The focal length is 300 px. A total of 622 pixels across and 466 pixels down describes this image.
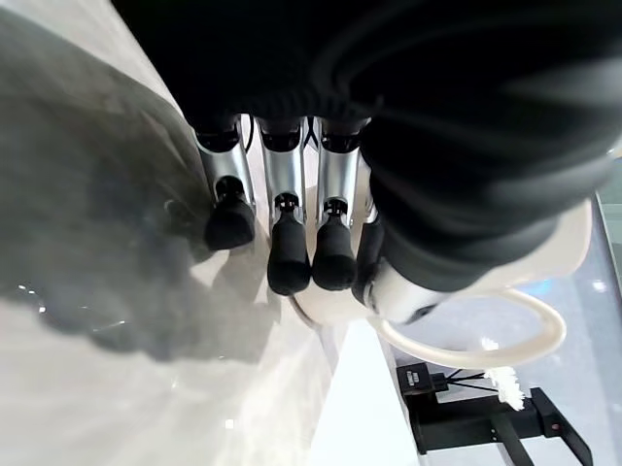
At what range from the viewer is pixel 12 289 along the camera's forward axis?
6.5 centimetres

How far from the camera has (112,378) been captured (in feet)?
0.264

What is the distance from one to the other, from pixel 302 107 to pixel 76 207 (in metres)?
0.065

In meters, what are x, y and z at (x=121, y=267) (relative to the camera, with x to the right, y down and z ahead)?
(-0.057, 0.005, 0.090)

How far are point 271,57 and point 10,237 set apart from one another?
0.069 m

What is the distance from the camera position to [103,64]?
0.329ft

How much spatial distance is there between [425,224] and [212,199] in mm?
87

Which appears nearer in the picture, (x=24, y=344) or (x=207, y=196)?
(x=24, y=344)

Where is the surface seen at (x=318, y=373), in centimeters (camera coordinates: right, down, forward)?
(0.1, 7.8, 19.4)

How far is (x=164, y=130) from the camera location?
118mm

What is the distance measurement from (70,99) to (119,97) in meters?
0.017

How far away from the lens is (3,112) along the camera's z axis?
71mm

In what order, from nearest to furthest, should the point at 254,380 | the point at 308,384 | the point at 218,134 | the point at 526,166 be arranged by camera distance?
the point at 526,166 → the point at 218,134 → the point at 254,380 → the point at 308,384

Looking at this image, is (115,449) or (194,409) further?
(194,409)

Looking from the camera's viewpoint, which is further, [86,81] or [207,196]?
[207,196]

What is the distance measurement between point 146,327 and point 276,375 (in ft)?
0.241

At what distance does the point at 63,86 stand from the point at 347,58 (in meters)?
0.085

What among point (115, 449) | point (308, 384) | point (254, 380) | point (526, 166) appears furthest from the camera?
point (308, 384)

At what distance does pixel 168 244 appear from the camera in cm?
10.7

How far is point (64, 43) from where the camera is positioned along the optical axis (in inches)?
3.52

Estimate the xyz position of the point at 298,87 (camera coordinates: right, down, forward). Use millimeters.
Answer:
(-4, -37, 68)

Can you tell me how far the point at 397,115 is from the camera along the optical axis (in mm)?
59

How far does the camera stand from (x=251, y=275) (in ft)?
0.494
